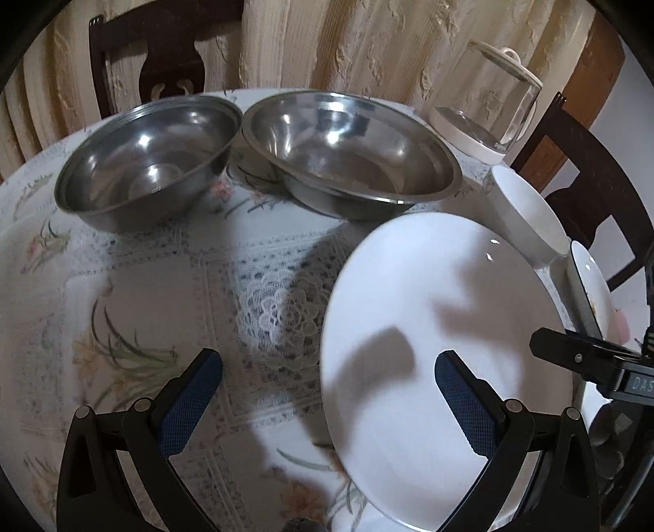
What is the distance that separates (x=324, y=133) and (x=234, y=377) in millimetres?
194

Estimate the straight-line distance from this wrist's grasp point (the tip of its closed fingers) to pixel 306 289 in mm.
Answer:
32

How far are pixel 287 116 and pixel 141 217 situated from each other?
136 millimetres

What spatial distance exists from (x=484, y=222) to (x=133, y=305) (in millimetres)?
272

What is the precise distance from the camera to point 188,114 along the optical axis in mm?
149

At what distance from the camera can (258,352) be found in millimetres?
119

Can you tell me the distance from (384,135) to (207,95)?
160 millimetres

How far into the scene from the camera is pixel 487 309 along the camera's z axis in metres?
0.163

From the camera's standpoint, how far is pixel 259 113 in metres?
0.152

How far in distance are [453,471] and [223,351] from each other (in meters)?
0.147

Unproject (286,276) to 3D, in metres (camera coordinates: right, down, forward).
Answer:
(-0.024, 0.000, 0.143)

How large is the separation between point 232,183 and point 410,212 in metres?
0.145

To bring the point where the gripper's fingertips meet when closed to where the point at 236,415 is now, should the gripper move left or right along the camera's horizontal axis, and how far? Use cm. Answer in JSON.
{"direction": "left", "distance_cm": 4.3}

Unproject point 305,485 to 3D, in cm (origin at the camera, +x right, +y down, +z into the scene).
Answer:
(-1.0, 9.8, 8.8)

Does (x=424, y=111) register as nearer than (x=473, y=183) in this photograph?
No

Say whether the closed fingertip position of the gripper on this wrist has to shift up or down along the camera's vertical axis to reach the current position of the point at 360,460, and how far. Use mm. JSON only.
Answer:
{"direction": "down", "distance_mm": 39}

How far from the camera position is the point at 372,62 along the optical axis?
48.8cm

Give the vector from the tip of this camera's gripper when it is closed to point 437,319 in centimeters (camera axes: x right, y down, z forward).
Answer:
(7.1, -0.8, 1.9)

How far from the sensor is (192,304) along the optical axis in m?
0.122

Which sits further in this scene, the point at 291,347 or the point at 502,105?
the point at 502,105

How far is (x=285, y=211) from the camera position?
16.8cm

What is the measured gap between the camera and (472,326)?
0.501 ft

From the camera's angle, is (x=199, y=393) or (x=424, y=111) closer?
(x=199, y=393)

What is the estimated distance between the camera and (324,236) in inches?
6.46

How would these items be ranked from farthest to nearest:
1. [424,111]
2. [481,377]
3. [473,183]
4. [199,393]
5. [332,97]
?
[424,111] → [473,183] → [332,97] → [481,377] → [199,393]

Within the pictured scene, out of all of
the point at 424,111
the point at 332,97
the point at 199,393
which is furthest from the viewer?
the point at 424,111

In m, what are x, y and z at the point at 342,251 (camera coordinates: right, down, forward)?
(0.009, -0.016, 0.161)
